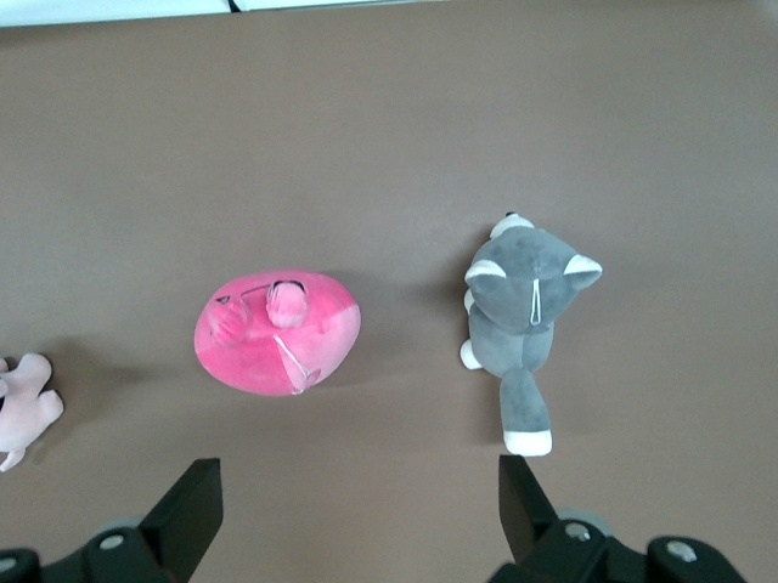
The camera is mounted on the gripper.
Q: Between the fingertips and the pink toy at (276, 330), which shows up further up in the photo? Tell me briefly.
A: The pink toy at (276, 330) is further up in the photo.
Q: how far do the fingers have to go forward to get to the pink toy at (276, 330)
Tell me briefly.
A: Looks like 31.3 cm.
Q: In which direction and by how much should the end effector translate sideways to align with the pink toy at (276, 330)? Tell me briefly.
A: I'd say 10.3 cm to the left.
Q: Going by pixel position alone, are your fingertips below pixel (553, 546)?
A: No.
